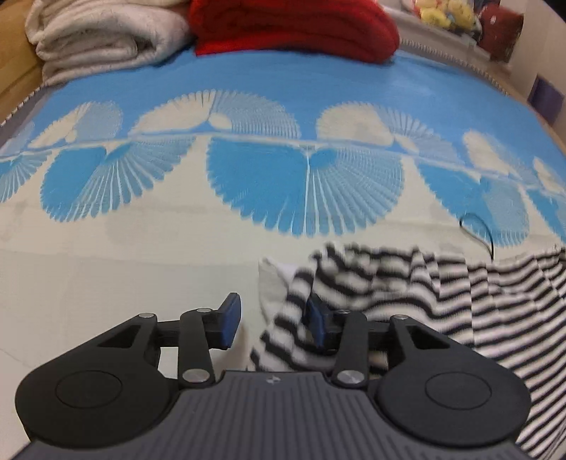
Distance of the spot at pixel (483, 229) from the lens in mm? The camera is 290 millimetres from the spot at pixel (483, 229).
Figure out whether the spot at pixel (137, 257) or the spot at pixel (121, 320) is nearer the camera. Closer: the spot at pixel (121, 320)
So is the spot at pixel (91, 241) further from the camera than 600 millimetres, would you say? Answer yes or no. No
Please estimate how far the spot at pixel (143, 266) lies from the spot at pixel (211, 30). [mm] My estimate is 631 millimetres.
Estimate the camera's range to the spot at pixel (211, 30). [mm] It's about 516 millimetres away.
